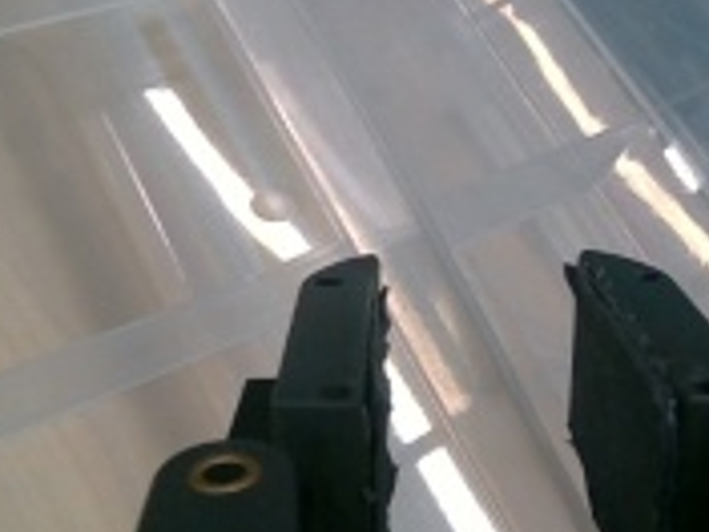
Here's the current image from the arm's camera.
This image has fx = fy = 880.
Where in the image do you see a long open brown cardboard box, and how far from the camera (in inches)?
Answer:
This photo doesn't show any long open brown cardboard box.
